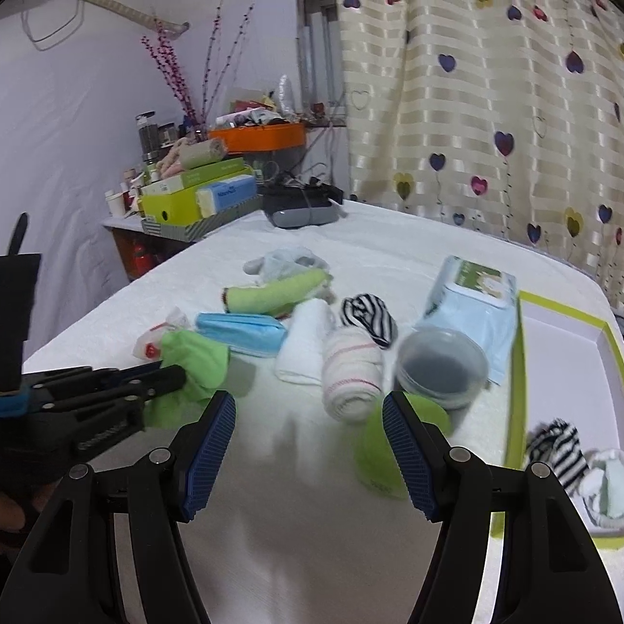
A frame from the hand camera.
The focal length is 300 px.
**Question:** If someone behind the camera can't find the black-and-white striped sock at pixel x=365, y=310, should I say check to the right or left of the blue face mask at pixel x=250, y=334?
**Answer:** right

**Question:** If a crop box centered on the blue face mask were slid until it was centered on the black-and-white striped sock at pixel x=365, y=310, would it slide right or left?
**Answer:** right

